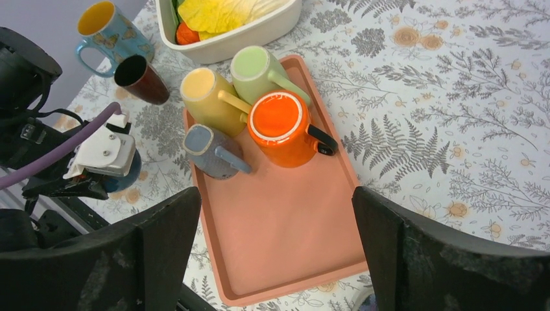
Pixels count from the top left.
- Tell me how long the orange mug @ (289, 139) is, end to end. Report lengths in centimeters.
- 11.2cm
- The orange mug @ (289, 139) less wide than 20cm?
- yes
- how long is the grey mug @ (215, 151)
Report lengths in centimeters.
- 9.3cm
- Width of the yellow mug @ (218, 110) please. Report lengths in centimeters.
- 7.4cm
- Would you say the grey mug @ (215, 151) is wider than 10cm?
- no
